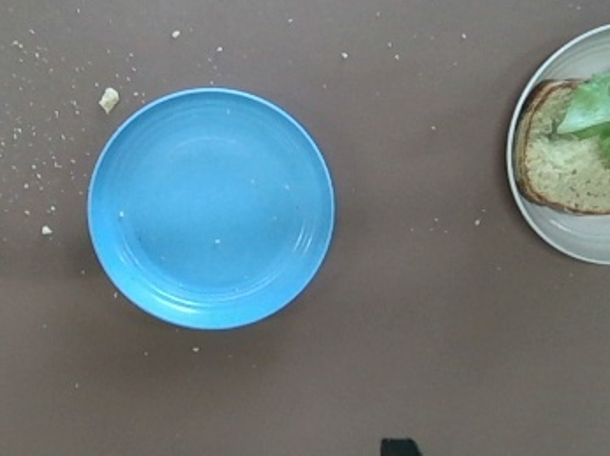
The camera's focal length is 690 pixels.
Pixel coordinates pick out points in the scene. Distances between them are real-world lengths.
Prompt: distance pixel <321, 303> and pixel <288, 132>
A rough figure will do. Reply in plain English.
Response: Between pixel <321, 303> and pixel <288, 132>, the distance is 15cm.

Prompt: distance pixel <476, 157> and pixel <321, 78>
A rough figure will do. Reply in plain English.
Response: Between pixel <476, 157> and pixel <321, 78>, the distance is 15cm.

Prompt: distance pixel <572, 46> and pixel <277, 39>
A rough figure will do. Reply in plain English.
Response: Between pixel <572, 46> and pixel <277, 39>, the distance is 23cm.

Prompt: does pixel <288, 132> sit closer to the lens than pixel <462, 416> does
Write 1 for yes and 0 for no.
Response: 1

